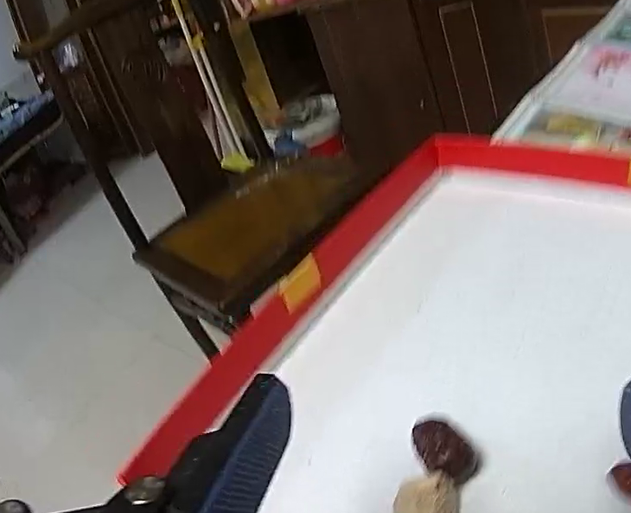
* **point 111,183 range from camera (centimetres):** 102.9
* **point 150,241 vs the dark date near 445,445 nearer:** dark date near 445,445
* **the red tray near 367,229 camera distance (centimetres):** 28.4
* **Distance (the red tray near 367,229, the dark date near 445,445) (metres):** 0.142
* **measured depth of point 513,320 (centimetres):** 21.7
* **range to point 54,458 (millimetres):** 1461
